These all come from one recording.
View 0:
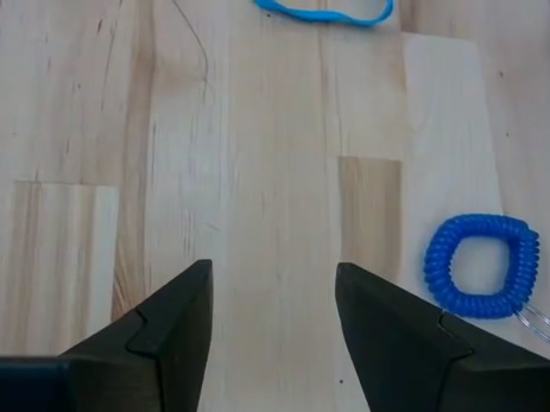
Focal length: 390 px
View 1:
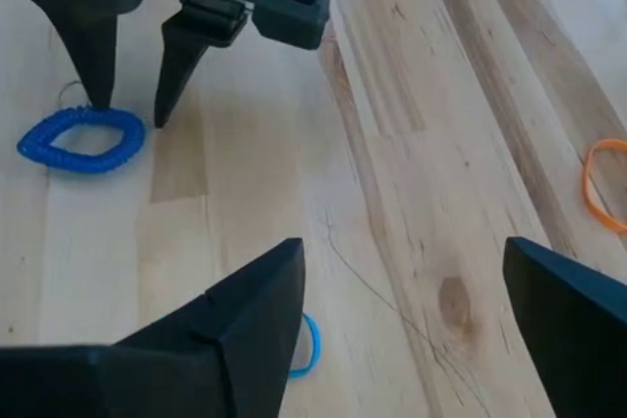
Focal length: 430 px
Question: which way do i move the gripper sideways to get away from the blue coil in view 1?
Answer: Right.

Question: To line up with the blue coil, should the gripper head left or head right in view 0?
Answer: Right.

